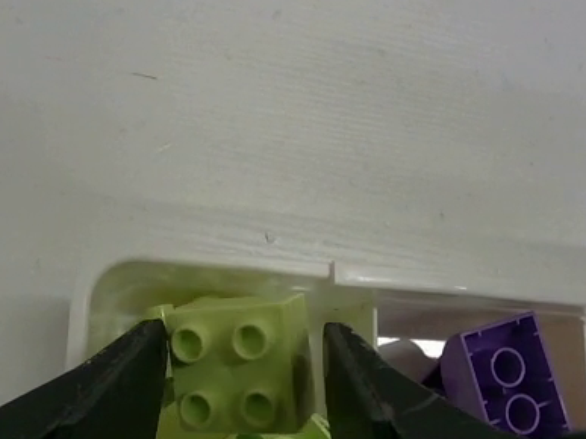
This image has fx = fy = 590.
From the lens, pixel (x=229, y=153) is about 9.6 inches away.
The direct distance between pixel (x=229, y=153) and pixel (x=143, y=330) works out to 4.8 inches.
Between pixel (x=56, y=238) and pixel (x=373, y=91), the nearer to the camera turns out to be pixel (x=56, y=238).
Of pixel (x=162, y=226) and pixel (x=536, y=173), the shallower in depth is pixel (x=162, y=226).
